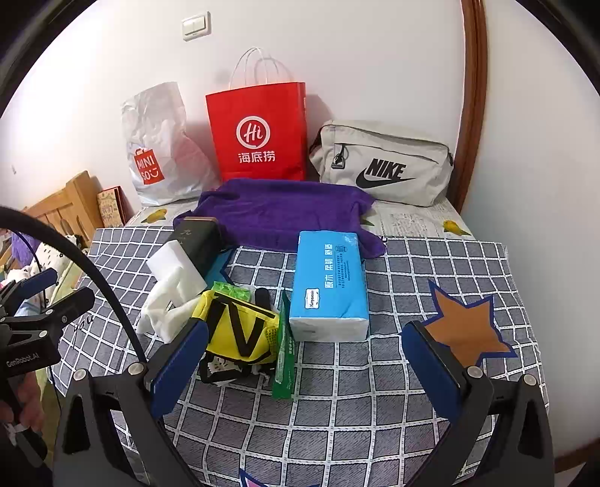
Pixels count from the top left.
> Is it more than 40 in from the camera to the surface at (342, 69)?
No.
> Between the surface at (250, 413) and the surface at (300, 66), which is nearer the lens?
surface at (250, 413)
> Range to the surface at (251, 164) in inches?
21.5
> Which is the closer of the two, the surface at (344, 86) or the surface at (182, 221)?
surface at (182, 221)
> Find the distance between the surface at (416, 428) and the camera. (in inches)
6.7
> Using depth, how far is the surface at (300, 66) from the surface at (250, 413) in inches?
28.8
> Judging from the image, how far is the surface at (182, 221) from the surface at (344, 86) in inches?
20.9
